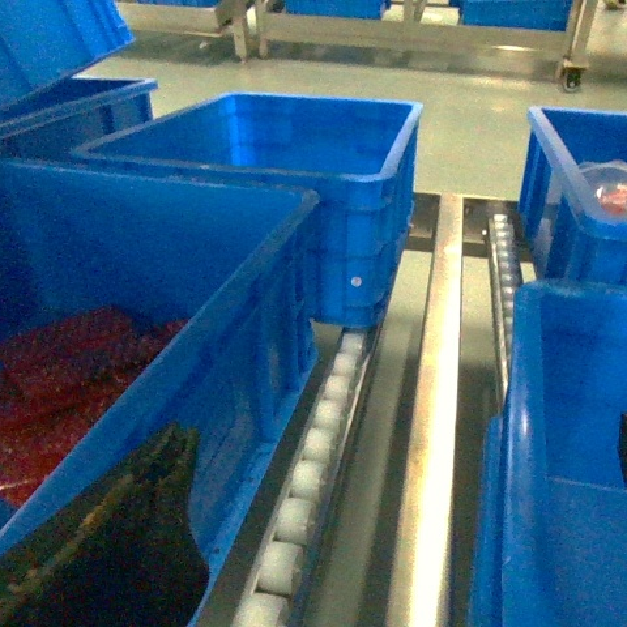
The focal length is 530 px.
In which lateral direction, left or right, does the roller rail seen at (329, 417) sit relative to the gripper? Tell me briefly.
Going by the photo, left.
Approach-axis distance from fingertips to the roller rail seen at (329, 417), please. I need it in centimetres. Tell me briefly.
Around 27.9 cm forward.
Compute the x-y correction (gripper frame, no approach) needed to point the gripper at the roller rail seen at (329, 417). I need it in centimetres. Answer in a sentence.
It's 4.0 cm left and 23.2 cm down.
